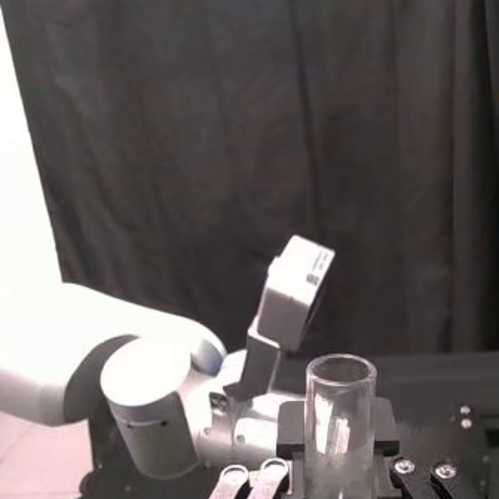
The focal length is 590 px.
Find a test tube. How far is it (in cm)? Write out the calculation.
Pixel: (339, 389)
Opposite edges: (305, 444), (372, 446)
Apparent span = sqrt((372 - 305)^2 + (446 - 444)^2) = 67 px
Physical span: about 1.7 cm
Depth = focal length * physical span / apparent span = 590 * 1.7 / 67 = 15.0 cm
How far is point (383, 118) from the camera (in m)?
1.15
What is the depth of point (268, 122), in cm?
121.3
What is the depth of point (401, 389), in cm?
65.4
